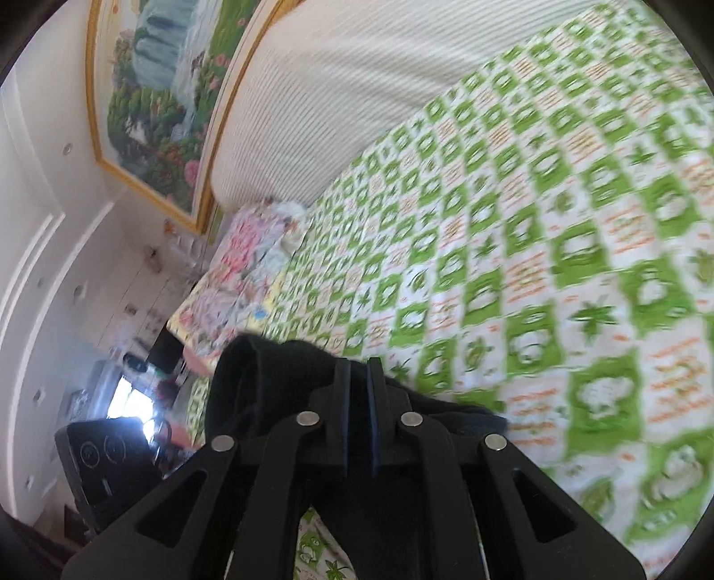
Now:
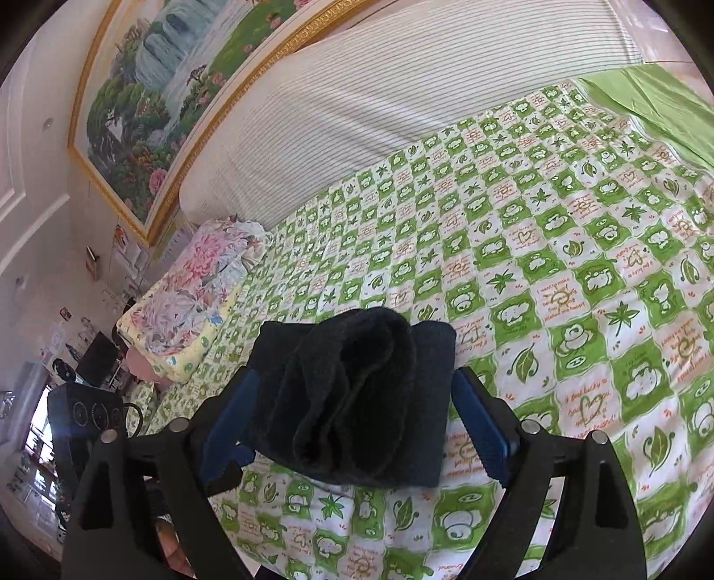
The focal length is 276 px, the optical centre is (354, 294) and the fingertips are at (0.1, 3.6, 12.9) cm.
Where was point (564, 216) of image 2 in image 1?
[682, 196]
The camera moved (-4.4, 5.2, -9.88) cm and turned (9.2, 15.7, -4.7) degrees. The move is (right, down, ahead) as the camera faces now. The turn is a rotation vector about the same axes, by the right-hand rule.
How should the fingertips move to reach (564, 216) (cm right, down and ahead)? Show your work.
Match in image 1: (682, 196)
Lens distortion: large, but it mostly cancels out here
With the camera's turn undone = (682, 196) rotated by (-9.2, -15.7, 4.7) degrees = (539, 277)
Shift in y = 277 - 216 = 61 px
Pixels from centre = 277 - 294 = -17 px
Depth = (focal length · move down - pixels from centre · move ahead) / shift = (276 · 5.2 - (-17) · (-9.88)) / 61 = (1435.2 - 167.96) / 61 = 1267.24 / 61 = 20.8 cm
Right of the camera ≈ 21.1 cm
Down from the camera ≈ -7.8 cm
From the fingertips = (right, down, depth) - fingertips = (21.1, -7.8, 20.8) - (0.1, 3.6, 12.9) = (21.0, -11.4, 7.9) cm
Would the fingertips close on that exact spot? no
